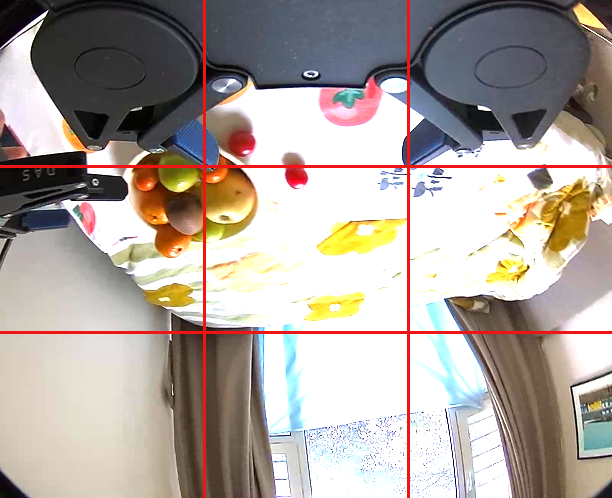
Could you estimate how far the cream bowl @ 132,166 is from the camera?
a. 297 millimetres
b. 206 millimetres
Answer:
a
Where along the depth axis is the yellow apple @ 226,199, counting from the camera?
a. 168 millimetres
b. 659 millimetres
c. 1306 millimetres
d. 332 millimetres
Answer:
d
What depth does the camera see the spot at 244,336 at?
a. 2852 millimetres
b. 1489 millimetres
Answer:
b
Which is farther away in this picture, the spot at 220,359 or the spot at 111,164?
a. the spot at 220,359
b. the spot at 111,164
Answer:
a
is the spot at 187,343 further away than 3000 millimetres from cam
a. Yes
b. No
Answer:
b
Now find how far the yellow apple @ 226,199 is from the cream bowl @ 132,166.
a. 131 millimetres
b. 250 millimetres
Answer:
a
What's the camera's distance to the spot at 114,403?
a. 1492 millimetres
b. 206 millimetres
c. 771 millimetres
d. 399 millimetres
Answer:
c
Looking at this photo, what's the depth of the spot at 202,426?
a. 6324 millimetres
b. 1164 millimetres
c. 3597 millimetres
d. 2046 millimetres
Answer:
b
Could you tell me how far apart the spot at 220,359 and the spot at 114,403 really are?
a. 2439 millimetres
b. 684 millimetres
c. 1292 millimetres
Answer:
b
